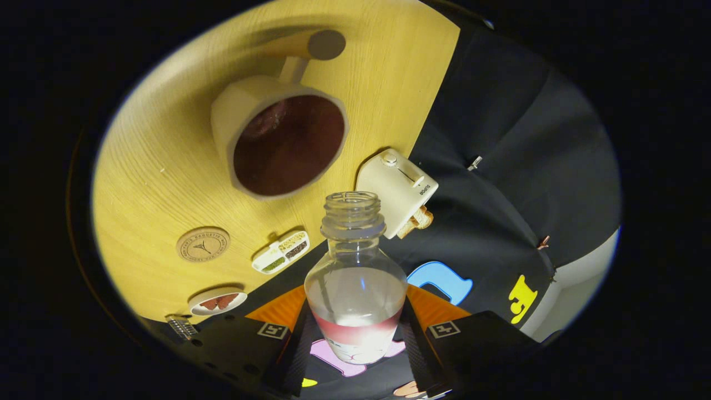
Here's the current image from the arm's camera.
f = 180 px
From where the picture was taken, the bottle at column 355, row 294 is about 3in away.
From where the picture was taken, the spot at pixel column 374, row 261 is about 4in away.
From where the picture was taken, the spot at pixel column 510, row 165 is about 27in away.
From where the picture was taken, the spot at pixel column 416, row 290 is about 5in away.
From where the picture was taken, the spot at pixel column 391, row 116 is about 13in away.
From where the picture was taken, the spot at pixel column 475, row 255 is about 27in away.
